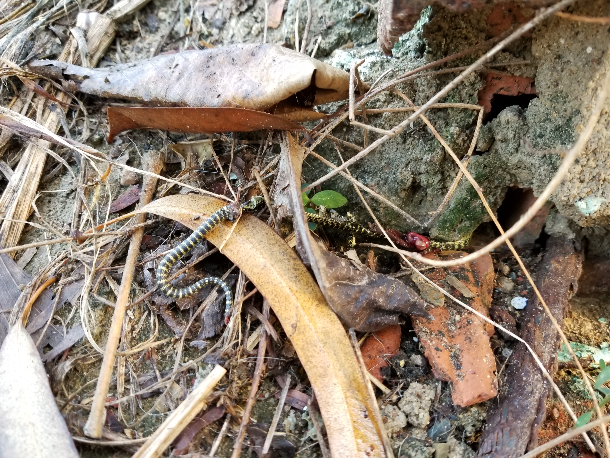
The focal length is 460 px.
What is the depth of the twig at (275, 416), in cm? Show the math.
Edges: (290, 374), (263, 457)
True size ≈ 5.1 cm
Size in the image = √((290 - 263)² + (457 - 374)²) = 87 px
Distance = focal length × true size / size in the image = 460 × 5.1 / 87 = 27.0 cm
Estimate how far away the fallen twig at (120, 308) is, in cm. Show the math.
Edges: (156, 150), (89, 437)
True size ≈ 18.8 cm
Size in the image = √((156 - 89)² + (437 - 150)²) = 295 px
Distance = focal length × true size / size in the image = 460 × 18.8 / 295 = 29.3 cm
